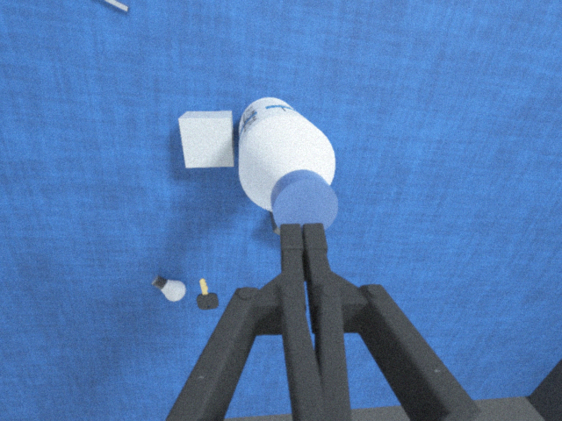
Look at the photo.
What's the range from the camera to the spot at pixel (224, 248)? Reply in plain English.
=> The photo places the spot at pixel (224, 248) at a depth of 34.5 centimeters.
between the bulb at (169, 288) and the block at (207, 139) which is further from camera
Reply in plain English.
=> From the camera's viewpoint, the farther of the bulb at (169, 288) and the block at (207, 139) is the bulb.
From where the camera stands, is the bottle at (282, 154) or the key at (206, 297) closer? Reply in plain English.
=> When the bottle at (282, 154) and the key at (206, 297) are compared by distance to the camera, the closer is the bottle.
